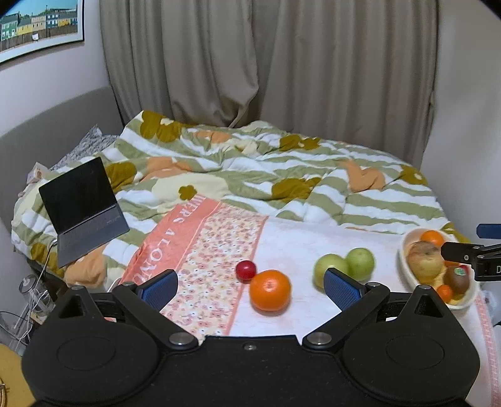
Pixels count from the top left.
Real-world size check: the large orange citrus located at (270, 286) or the small red fruit located at (246, 270), which is smaller?
Answer:
the small red fruit
State whether the cream oval ceramic bowl located at (413, 236) lies to the right or left of the large orange citrus as seen in the image.
Answer:
right
To get the small red fruit located at (246, 270) over to the cream oval ceramic bowl located at (413, 236), would it have to go right or left in the image?
Answer:
right
